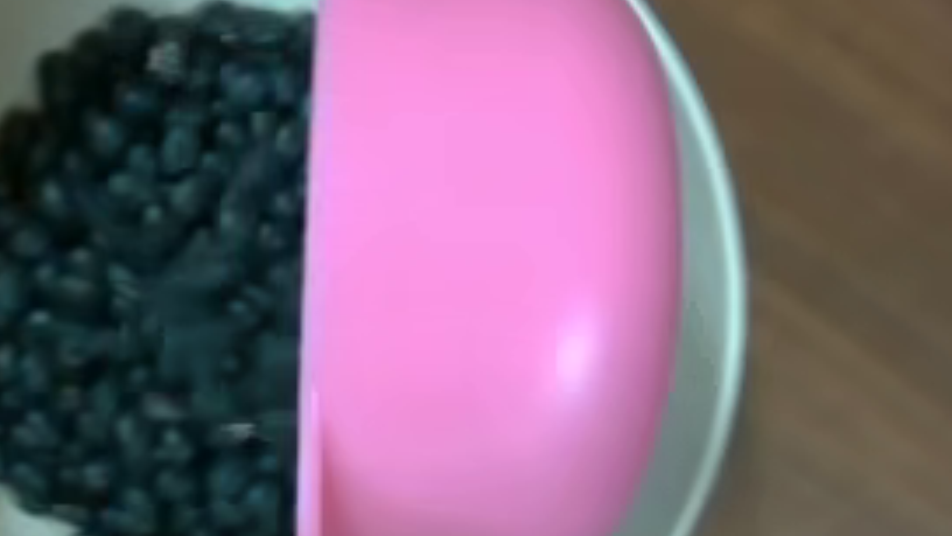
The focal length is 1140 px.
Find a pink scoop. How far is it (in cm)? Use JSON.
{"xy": [491, 250], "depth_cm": 10.6}
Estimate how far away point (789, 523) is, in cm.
31.1
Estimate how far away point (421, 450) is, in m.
0.108
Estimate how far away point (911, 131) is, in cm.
31.5
